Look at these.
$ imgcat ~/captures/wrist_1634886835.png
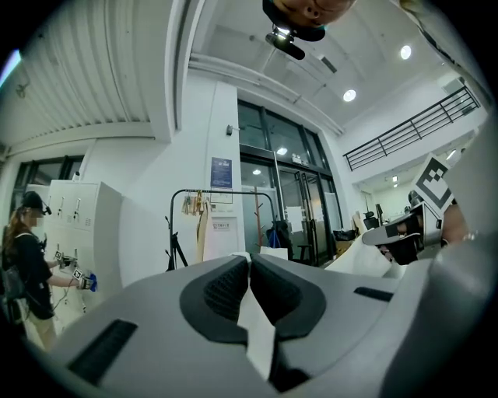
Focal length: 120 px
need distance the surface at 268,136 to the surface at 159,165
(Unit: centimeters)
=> 249 cm
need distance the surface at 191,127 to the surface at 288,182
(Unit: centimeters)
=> 230 cm
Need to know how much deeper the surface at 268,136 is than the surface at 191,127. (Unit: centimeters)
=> 115 cm
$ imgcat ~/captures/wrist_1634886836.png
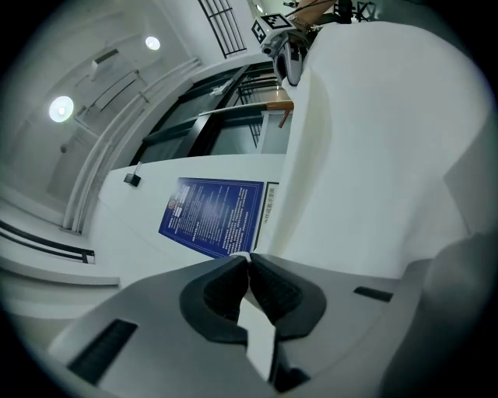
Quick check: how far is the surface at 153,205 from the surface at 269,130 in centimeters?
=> 114 cm
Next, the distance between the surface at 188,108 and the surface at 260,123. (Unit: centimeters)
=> 231 cm
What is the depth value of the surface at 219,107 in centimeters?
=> 138 cm
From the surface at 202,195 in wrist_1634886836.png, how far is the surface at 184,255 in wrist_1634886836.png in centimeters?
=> 26 cm
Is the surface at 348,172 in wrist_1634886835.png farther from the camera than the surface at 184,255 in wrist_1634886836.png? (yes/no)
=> Yes
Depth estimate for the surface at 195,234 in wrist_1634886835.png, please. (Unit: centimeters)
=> 131 cm
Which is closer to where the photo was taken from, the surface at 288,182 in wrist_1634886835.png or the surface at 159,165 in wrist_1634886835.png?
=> The surface at 159,165 in wrist_1634886835.png
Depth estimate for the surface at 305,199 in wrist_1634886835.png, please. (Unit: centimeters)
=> 278 cm
